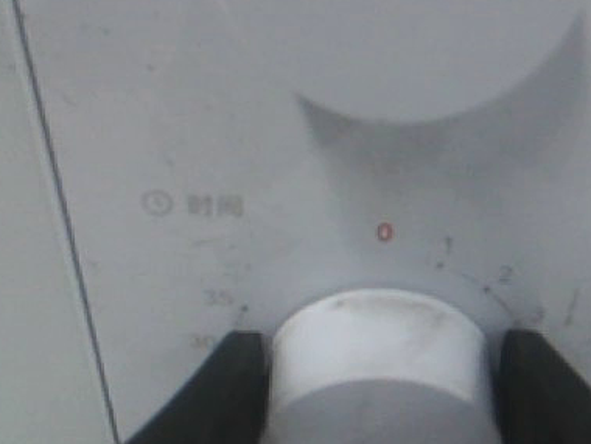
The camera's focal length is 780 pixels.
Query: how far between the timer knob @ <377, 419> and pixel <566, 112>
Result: 0.049 m.
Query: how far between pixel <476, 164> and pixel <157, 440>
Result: 0.052 m.
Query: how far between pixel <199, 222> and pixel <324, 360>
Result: 0.027 m.
